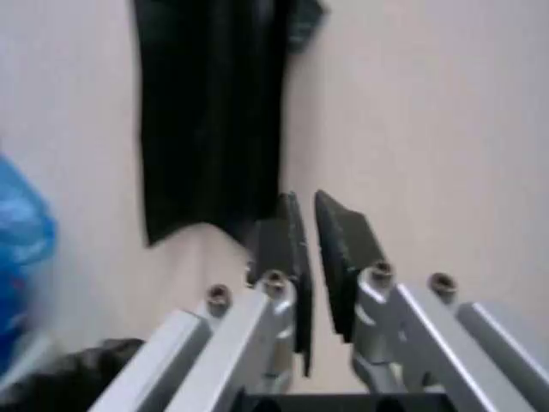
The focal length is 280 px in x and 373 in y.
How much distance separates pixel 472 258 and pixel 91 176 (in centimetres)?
65.3

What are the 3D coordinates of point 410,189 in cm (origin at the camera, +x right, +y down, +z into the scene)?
(18.7, -2.0, 37.1)

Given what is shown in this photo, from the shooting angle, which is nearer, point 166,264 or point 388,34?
point 388,34

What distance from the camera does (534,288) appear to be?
1.133 feet

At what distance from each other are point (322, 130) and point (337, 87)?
0.048m

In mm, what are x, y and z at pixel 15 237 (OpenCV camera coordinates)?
(-518, 42, 554)

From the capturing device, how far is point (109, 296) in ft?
1.907

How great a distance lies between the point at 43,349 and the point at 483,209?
84.9 centimetres

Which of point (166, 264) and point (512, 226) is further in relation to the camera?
point (166, 264)

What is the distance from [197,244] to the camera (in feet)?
1.635

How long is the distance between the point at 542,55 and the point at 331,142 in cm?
24.1

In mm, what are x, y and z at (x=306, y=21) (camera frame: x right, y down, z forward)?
(48, -193, 377)

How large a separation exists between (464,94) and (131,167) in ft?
1.722

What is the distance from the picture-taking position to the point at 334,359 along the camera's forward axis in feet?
1.471

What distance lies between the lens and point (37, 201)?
0.590 metres

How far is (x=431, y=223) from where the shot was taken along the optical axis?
0.370m

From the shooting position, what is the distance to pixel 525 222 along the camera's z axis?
0.337m

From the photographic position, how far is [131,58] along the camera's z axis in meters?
0.470

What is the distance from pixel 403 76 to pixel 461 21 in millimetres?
74

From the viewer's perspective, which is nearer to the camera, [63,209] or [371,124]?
[371,124]

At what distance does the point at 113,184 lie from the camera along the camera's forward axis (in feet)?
1.738
